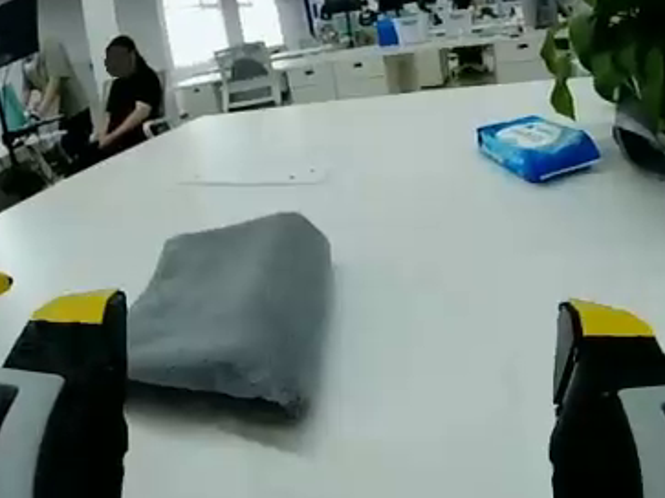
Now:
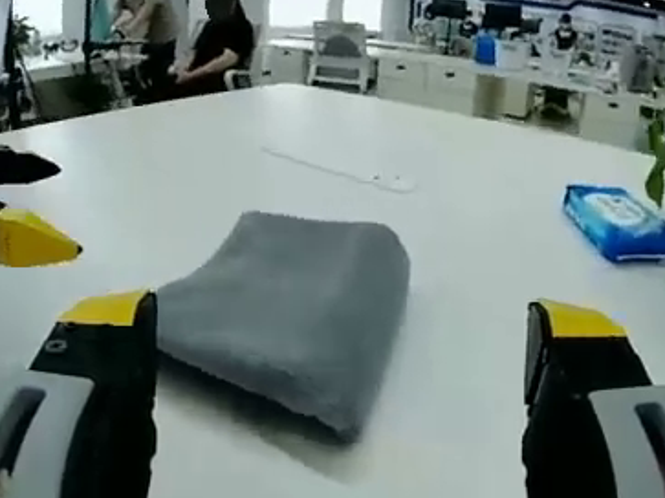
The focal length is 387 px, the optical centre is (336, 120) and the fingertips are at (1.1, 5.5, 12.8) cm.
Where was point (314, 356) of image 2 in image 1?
[247, 342]
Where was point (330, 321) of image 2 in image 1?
[258, 308]
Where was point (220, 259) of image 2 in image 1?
[154, 286]
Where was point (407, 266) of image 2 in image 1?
[324, 243]
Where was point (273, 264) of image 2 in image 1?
[200, 274]
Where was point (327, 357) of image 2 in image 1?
[257, 341]
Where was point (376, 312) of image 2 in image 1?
[302, 291]
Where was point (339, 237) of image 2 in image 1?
[254, 234]
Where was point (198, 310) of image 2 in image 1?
[139, 332]
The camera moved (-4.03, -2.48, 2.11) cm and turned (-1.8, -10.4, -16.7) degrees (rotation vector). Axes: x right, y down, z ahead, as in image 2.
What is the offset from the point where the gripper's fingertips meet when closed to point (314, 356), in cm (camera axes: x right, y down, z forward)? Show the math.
In image 1: (247, 342)
Lens distortion: too large to triangulate
Depth: about 19.3 cm
Right of the camera: about -1.3 cm
Down from the camera: about 13.6 cm
From the fingertips = (right, down, depth) - fingertips = (-1.3, 13.6, 19.3) - (1.1, 5.5, 12.8) = (-2.4, 8.1, 6.5) cm
Between the fingers? no
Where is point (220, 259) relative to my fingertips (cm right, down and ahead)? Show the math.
In image 1: (154, 286)
Lens distortion: too large to triangulate
Depth: about 29.4 cm
Right of the camera: about -9.5 cm
Down from the camera: about 11.4 cm
From the fingertips = (right, down, depth) - fingertips = (-9.5, 11.4, 29.4) - (1.1, 5.5, 12.8) = (-10.6, 5.9, 16.6) cm
Between the fingers? no
